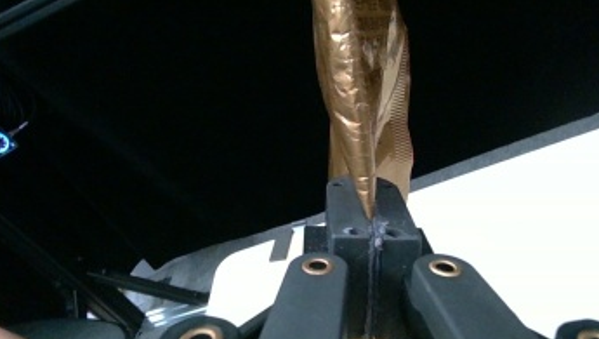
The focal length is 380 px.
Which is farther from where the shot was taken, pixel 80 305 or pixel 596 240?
pixel 80 305

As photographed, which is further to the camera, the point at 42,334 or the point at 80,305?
the point at 80,305

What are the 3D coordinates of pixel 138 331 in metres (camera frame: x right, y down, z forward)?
(-0.586, 0.588, 1.390)

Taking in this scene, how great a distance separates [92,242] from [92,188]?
8.16 inches

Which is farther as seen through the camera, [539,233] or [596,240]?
[539,233]

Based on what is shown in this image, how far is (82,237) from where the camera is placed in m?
1.27

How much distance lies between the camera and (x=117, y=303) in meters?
1.35

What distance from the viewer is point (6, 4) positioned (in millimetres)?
909

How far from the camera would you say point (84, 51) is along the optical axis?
0.95 meters

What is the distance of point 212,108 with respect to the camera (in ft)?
3.21

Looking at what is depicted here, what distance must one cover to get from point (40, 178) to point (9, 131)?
17.1 centimetres

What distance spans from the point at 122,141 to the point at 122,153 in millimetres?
43

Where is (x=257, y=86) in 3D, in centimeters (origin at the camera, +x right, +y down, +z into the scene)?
(-9.9, -20.2, 92.6)

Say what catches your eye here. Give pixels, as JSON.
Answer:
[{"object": "crinkled gold-brown bag", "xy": [365, 72]}]

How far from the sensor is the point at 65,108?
3.427 ft

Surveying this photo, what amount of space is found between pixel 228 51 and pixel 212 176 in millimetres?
385

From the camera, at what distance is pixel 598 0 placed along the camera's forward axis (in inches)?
27.43

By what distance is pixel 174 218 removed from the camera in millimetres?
1247
